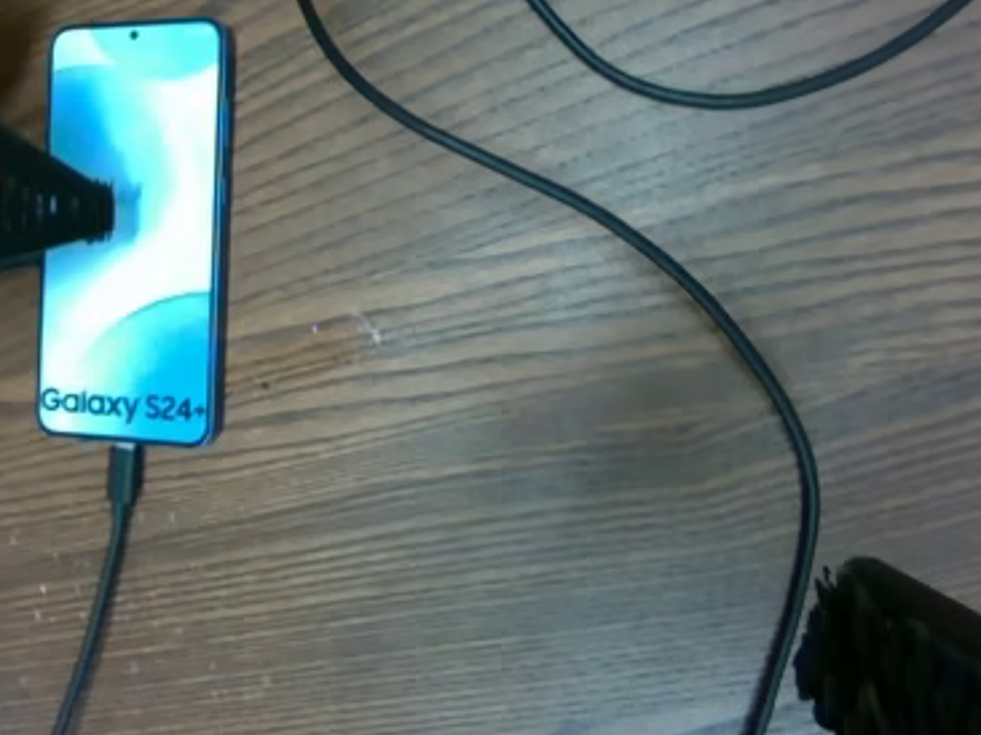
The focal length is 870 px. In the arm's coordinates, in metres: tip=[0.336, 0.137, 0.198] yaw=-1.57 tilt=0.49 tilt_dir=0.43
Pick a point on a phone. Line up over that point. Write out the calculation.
Phone: at (138, 124)
Spot straight below the gripper: (543, 392)
Error right in the picture ≈ -0.150 m
Error up in the picture ≈ 0.097 m
Picture right, in the arm's axes = (cos(yaw), sin(yaw)) = (cos(-1.57), sin(-1.57)) = (0.001, -1.000)
Picture up, in the arm's axes = (-sin(yaw), cos(yaw)) = (1.000, 0.001)
Move = error right × picture right + error up × picture up = -0.150 × (0.001, -1.000) + 0.097 × (1.000, 0.001) = (0.097, 0.150) m
New position = tip + move = (0.336, 0.137) + (0.097, 0.150) = (0.433, 0.287) m
Length of the move = √(0.097² + 0.150²) = 0.179 m
Lined up to begin with (within 0.02 m)? 0.179 ≥ 0.02, so no
